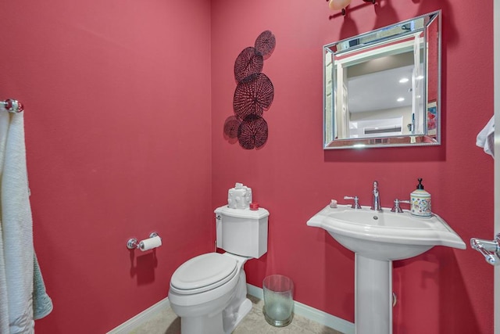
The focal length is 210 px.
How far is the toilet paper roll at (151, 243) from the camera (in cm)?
135.4
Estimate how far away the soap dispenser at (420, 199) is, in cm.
103.2
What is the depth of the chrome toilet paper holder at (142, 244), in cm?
133.4
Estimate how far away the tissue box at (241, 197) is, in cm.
158.9
